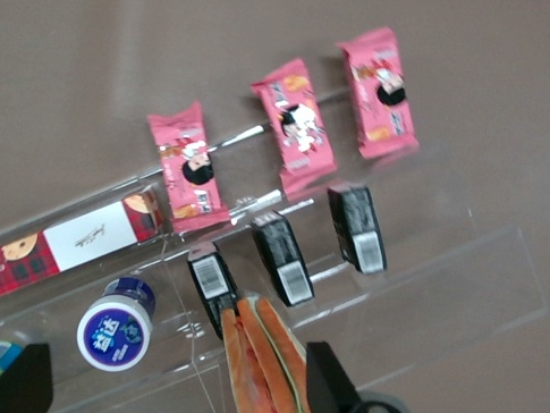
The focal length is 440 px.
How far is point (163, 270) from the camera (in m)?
0.485
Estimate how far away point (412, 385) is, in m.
0.513
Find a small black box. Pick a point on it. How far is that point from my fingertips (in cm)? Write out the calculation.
Where the fingertips would meet: pixel (182, 347), depth: about 15.5 cm
Small black box: pixel (349, 201), depth: about 35.4 cm
Ahead = object depth - fingertip depth = 35.4 - 15.5 = 19.9 cm
Right of the fingertips: about 12.3 cm
Down from the fingertips: about -5.0 cm
Total distance = sqrt(ahead^2 + right^2 + down^2) = sqrt(19.9^2 + 12.3^2 + (-5.0)^2) = 23.9 cm
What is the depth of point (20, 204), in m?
0.489
